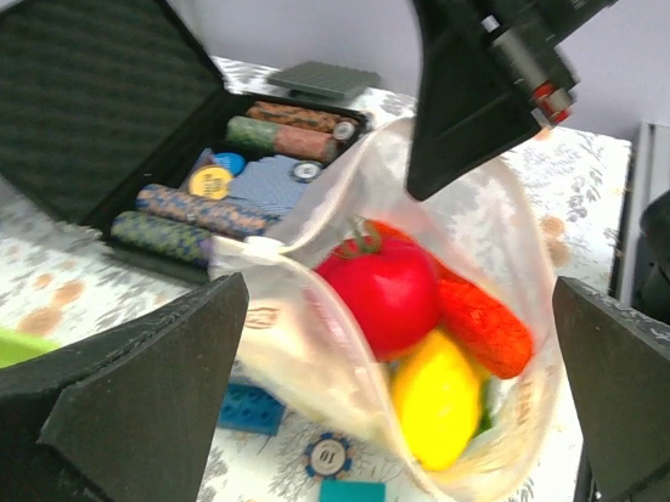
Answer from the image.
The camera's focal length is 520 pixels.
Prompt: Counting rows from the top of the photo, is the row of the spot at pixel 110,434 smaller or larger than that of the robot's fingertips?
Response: larger

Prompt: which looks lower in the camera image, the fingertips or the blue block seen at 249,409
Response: the blue block seen at 249,409

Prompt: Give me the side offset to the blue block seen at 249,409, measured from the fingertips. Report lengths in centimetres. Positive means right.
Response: -12.7

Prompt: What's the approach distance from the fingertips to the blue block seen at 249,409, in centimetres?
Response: 7.8

